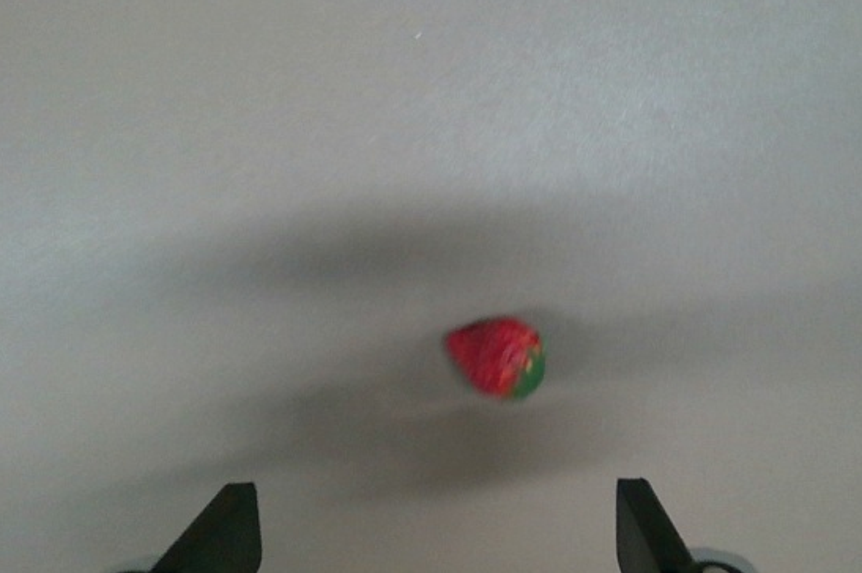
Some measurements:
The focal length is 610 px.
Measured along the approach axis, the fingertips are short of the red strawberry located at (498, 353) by 80 mm.
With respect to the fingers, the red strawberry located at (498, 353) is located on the right.
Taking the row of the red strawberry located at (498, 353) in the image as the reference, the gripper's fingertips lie below it.
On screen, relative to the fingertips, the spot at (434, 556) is lower.
